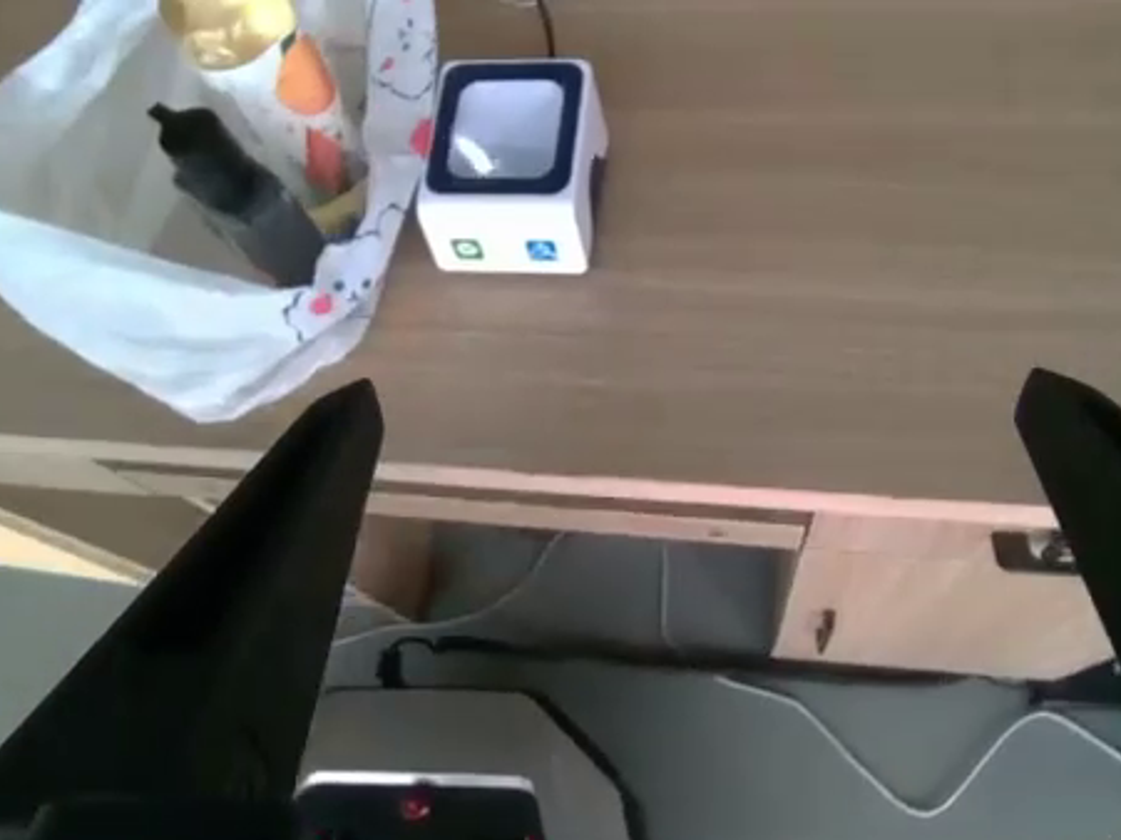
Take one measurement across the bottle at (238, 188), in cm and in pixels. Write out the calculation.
Physical size ≈ 3.8 cm
Endpoints: (207, 218), (261, 167)
Apparent size = sqrt((261 - 207)^2 + (218 - 167)^2) = 74 px
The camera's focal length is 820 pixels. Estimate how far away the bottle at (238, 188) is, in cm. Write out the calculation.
Depth = focal length * physical size / apparent size = 820 * 3.8 / 74 = 42.1 cm
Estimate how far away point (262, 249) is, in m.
0.429
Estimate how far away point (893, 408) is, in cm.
43.6
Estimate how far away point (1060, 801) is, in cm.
99.9
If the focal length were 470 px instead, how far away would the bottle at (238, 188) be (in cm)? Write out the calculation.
Depth = focal length * physical size / apparent size = 470 * 3.8 / 74 = 24.1 cm
